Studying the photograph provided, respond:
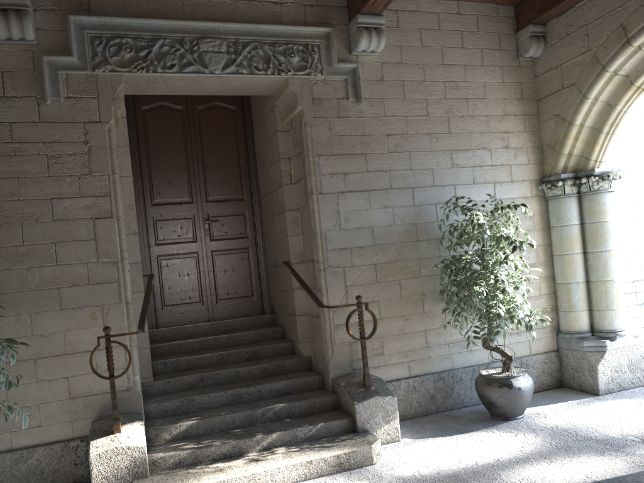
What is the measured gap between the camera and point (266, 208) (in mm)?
4844

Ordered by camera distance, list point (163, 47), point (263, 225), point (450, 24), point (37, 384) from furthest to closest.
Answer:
point (263, 225), point (450, 24), point (163, 47), point (37, 384)

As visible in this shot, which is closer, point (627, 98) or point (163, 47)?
point (163, 47)

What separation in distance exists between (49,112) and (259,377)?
2.27m

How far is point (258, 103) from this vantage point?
4.76 metres

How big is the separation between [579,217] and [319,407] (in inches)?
101

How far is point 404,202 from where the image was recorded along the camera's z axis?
4.18 m

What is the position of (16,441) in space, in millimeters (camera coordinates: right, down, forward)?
(-1812, 1033, 3300)

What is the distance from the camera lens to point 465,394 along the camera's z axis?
430cm

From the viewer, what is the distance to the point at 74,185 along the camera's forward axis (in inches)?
135

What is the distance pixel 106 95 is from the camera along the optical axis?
11.5ft

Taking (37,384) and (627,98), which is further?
(627,98)

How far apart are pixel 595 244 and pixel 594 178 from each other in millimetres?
513

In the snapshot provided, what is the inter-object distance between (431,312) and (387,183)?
103cm

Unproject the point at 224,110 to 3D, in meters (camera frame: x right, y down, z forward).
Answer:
(-0.87, -1.40, 4.96)

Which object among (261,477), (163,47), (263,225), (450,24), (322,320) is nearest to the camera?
(261,477)

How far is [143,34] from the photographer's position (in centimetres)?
358

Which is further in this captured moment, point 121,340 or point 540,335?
point 540,335

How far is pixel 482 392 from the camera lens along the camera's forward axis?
3904 mm

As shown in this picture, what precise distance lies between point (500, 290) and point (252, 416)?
1.86 meters

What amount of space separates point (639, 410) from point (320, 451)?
224 cm

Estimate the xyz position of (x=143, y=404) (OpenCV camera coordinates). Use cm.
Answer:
(-114, 87, 355)

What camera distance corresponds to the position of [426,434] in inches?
148
